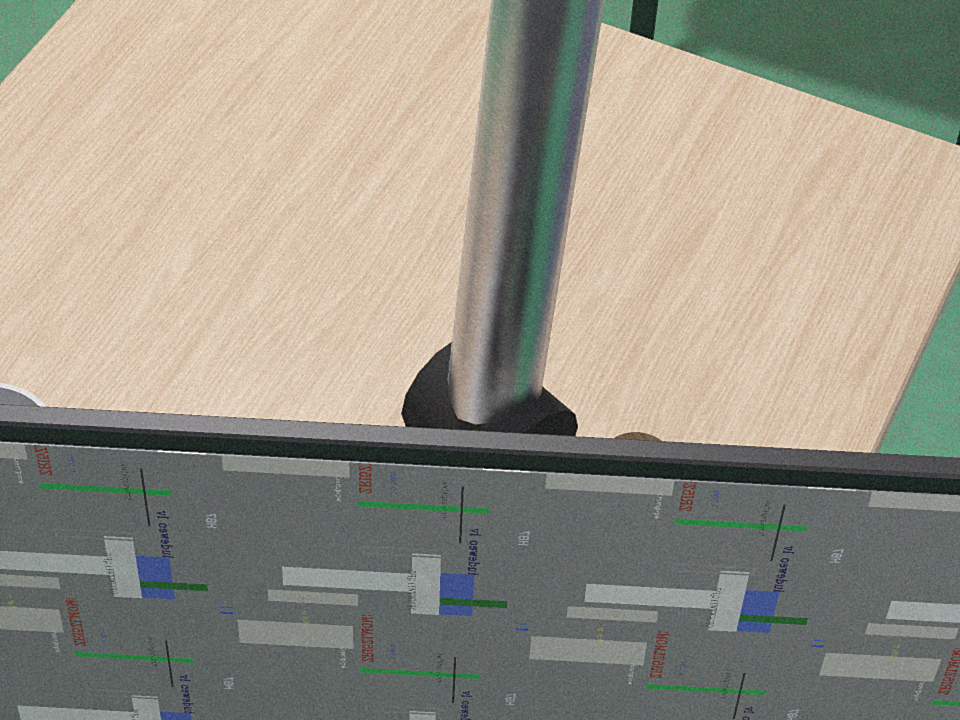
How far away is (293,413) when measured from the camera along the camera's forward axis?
1.295m

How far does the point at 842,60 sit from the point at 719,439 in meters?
1.377

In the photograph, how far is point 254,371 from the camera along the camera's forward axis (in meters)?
1.314

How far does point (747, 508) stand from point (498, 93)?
29.6 centimetres

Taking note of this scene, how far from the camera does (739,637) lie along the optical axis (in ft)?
2.383

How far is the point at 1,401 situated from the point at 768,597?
61.4cm

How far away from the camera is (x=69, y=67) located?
1.472 m

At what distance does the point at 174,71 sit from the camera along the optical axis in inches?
57.99

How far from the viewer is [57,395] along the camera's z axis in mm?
1298

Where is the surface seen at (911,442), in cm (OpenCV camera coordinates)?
(43.4, 8.3, 223.0)

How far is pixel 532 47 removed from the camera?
2.906 ft

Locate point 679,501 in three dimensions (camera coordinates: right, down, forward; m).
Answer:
(0.060, 0.043, 0.669)

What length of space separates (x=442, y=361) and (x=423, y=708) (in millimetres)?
327

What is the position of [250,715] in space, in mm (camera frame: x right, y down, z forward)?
(-81, 125, 780)

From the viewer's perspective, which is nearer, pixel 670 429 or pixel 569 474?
pixel 569 474

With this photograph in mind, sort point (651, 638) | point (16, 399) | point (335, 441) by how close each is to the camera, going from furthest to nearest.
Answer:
point (16, 399)
point (651, 638)
point (335, 441)

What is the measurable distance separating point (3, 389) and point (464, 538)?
1.876 ft

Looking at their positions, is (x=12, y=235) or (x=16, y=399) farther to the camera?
(x=12, y=235)

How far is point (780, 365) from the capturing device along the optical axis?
1330mm

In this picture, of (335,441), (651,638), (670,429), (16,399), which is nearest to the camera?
(335,441)

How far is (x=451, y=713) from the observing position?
2.534 ft

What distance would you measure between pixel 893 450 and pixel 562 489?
160.5 cm
